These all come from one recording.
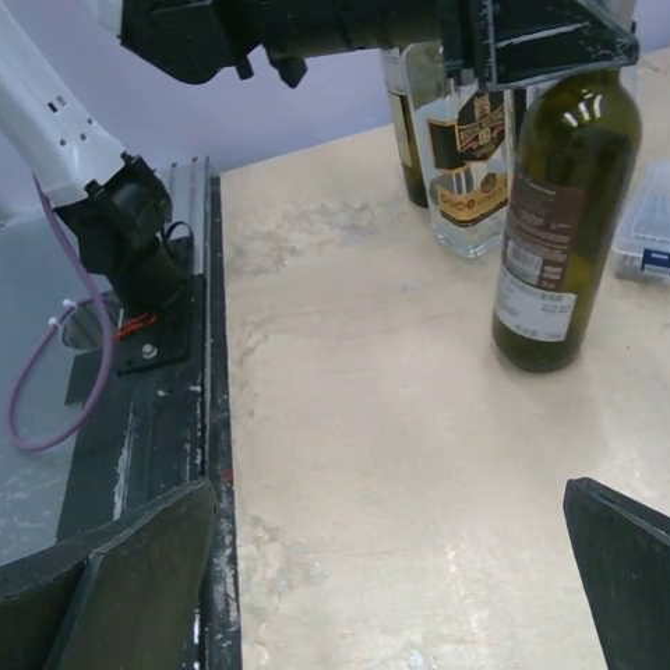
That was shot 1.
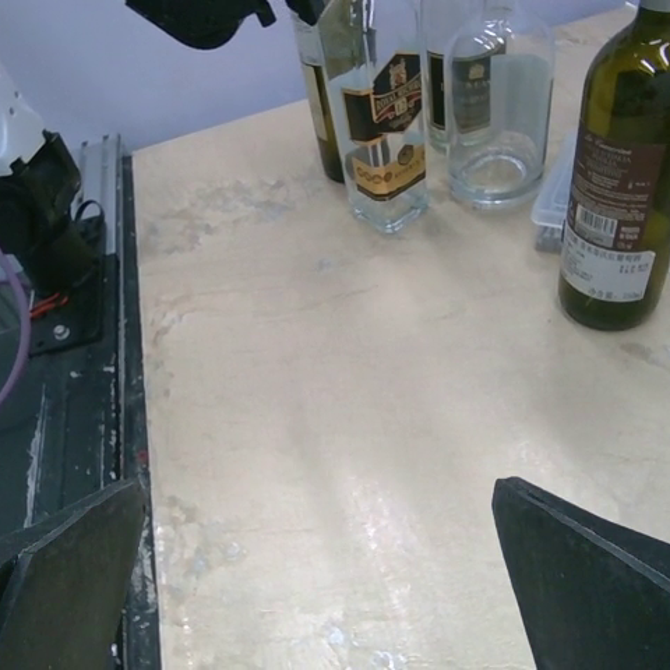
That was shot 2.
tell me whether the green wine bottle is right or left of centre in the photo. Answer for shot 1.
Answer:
right
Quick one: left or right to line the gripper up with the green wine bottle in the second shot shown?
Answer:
right
